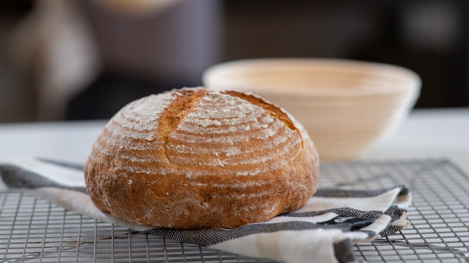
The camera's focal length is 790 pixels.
The longest measurement of the banneton basket is around 22 centimetres.
From the lens, the banneton basket is about 80 centimetres away.
